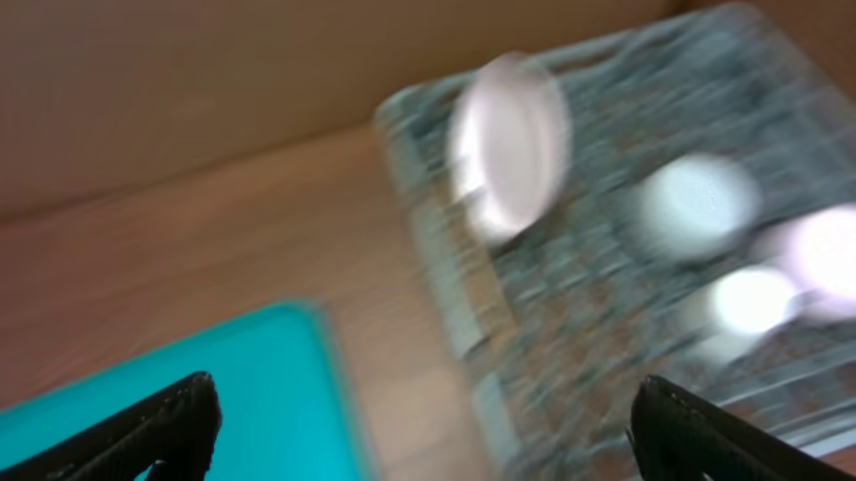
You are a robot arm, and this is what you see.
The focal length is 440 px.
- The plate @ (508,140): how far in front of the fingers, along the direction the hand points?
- 397 mm
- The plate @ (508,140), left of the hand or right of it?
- right
